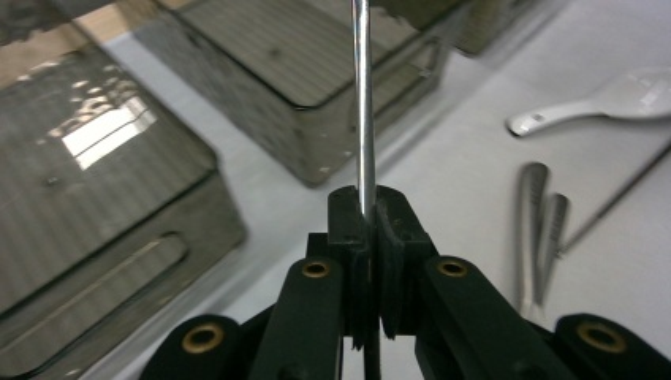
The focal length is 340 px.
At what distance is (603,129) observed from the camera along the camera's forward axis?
260 millimetres

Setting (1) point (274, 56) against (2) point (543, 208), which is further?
(1) point (274, 56)

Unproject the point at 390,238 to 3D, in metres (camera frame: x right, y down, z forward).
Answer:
(0.013, 0.011, 0.079)

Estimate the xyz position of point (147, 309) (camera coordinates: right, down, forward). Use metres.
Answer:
(-0.097, 0.062, 0.177)

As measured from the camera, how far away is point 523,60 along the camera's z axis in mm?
301

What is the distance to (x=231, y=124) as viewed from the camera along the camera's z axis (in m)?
0.263

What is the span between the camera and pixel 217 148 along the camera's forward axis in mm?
251

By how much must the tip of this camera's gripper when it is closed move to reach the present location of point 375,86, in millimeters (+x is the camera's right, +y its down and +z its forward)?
(13, -66, 80)

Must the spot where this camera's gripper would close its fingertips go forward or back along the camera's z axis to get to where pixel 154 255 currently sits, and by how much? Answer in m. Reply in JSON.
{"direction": "forward", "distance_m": 0.042}

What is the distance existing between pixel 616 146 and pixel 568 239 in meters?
0.096

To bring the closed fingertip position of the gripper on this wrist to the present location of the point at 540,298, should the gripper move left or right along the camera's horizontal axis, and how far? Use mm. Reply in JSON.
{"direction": "right", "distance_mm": 107}

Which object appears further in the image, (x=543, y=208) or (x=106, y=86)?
(x=106, y=86)

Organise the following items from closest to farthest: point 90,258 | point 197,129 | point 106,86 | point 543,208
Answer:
point 90,258
point 543,208
point 197,129
point 106,86

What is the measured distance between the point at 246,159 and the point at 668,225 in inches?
11.07

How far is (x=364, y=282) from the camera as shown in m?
0.079

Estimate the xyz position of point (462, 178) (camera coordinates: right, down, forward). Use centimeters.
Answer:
(8.8, -0.8, 23.7)

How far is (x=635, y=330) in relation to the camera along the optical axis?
0.608 ft

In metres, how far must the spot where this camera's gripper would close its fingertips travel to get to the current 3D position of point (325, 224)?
0.108

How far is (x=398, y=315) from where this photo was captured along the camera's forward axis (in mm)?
78

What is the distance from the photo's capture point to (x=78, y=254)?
20.7cm

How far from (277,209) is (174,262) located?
73 mm

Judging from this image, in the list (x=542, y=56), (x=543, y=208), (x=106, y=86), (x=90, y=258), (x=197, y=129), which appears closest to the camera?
(x=90, y=258)

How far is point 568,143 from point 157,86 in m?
0.327

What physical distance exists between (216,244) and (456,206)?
0.496ft

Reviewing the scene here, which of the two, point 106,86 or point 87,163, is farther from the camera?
point 106,86

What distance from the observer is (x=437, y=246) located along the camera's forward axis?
211 millimetres

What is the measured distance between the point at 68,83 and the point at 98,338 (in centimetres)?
22.9
